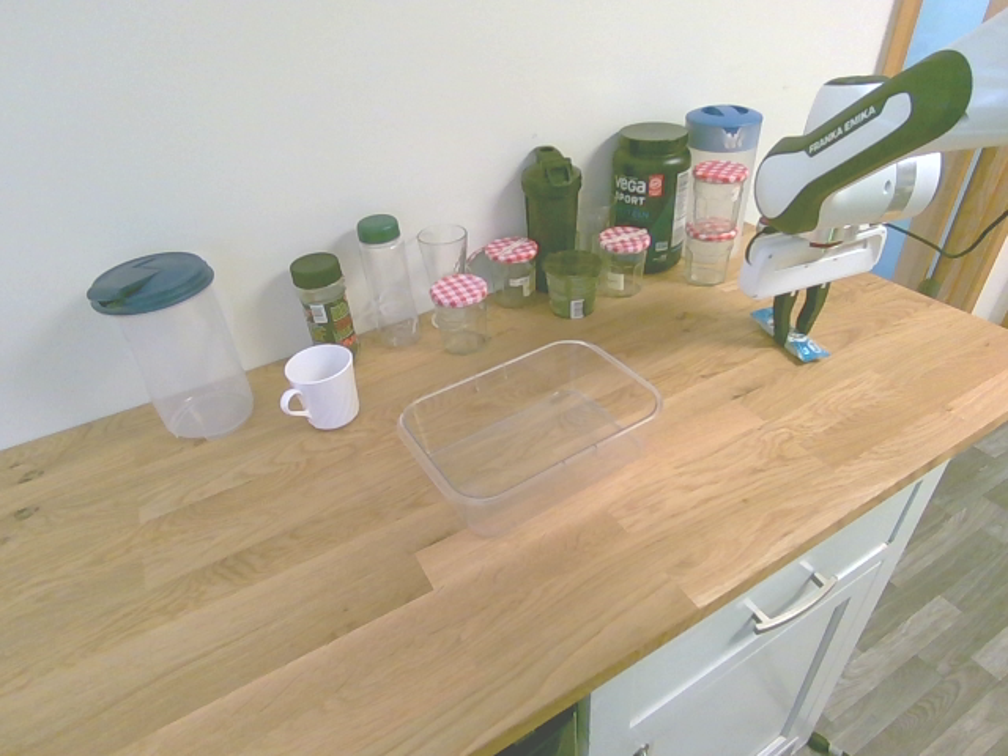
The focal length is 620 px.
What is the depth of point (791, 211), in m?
0.615
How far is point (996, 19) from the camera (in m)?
0.432
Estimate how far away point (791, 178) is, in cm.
60.2
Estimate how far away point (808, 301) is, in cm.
84.5
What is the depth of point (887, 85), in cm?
49.0
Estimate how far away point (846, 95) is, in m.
0.649
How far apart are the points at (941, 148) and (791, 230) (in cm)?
16.3
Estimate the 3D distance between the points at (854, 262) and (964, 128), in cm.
37.4
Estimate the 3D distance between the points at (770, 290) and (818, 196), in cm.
22.2
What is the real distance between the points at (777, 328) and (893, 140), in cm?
40.2
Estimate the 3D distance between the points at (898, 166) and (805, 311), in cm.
28.1
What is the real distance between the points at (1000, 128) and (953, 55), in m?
0.062
